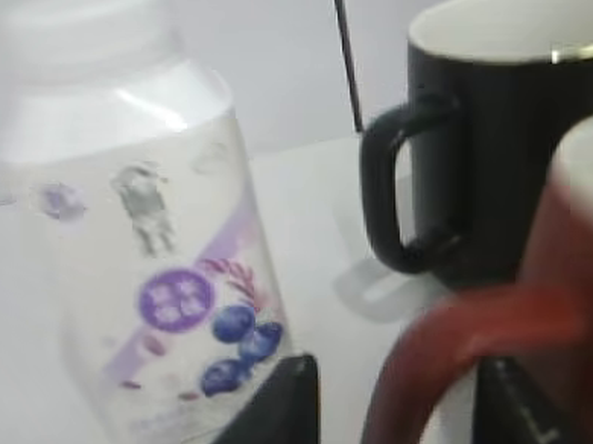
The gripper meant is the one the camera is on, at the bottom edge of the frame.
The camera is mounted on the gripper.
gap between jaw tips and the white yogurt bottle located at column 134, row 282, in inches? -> It's 3.8 in.
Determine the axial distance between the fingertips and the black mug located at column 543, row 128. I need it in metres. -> Something like 0.112 m.
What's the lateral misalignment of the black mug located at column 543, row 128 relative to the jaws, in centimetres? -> Probably 4.5 cm to the right.
